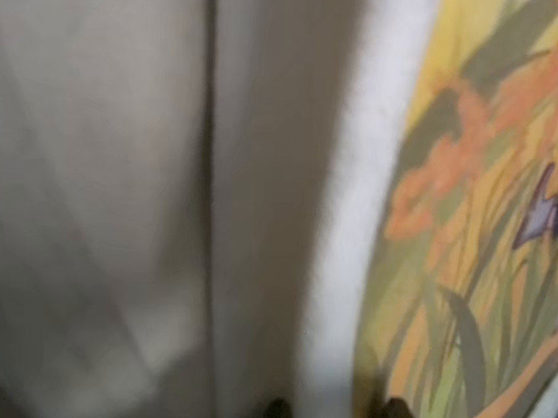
[request] Compare the depth of the spot at 529,284 and the spot at 494,260. Which is farther?
(1) the spot at 529,284
(2) the spot at 494,260
[reply] (1)
[request] I'd like the distance from the camera to the spot at 437,398.
(1) 0.24 meters
(2) 0.12 meters
[reply] (2)
[request] Let me know the depth of the spot at 67,10.
(1) 0.03 meters
(2) 0.05 meters
[reply] (2)
